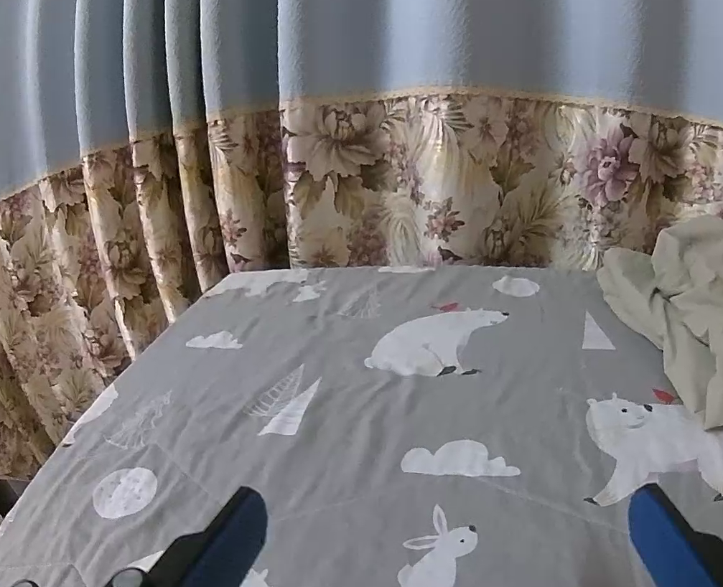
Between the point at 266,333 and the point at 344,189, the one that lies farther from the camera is the point at 344,189.
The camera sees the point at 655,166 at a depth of 58.8 centimeters.
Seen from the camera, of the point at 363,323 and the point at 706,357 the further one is the point at 363,323.
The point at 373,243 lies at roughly 75.4 centimeters from the camera.
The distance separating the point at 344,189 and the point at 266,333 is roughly 29.9 centimeters.
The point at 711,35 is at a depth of 45.1 centimeters.
